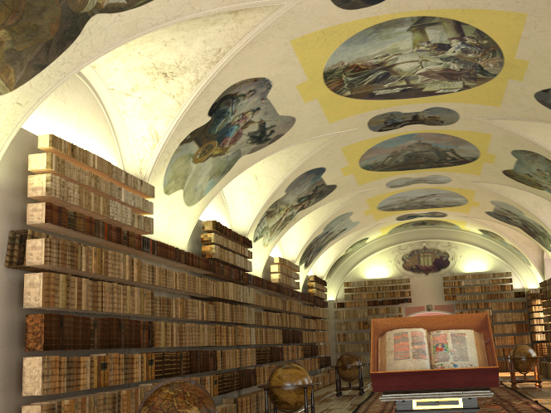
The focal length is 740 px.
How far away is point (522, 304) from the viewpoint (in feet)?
118

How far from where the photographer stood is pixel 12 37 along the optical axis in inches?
359

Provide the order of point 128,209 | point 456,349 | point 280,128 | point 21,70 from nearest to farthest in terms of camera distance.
point 456,349 < point 21,70 < point 128,209 < point 280,128

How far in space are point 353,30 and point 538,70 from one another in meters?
4.17

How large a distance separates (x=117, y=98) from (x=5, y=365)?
18.1ft

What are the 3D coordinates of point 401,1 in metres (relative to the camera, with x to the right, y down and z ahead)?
(2.18, -3.56, 12.62)

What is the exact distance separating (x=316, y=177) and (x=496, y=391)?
867cm

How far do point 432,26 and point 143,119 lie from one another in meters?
5.69

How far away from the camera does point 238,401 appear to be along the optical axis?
17.3 meters

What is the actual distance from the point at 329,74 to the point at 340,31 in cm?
193

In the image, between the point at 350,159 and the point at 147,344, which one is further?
the point at 350,159

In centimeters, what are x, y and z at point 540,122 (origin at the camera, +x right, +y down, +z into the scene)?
(653, -207, 1780)

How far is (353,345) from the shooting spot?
122 ft

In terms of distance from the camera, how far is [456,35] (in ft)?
45.8

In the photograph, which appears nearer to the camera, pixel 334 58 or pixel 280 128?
pixel 334 58

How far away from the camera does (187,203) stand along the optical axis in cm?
1666

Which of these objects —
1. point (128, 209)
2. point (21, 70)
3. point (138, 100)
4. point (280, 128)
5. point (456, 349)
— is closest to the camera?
point (456, 349)

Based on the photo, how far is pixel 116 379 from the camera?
466 inches

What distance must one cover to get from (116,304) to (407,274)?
27.7 metres

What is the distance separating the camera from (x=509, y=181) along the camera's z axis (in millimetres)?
24591

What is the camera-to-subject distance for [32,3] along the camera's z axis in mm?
8991

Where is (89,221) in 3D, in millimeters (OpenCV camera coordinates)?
(-2819, 231, 11316)

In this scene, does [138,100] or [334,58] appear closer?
[138,100]
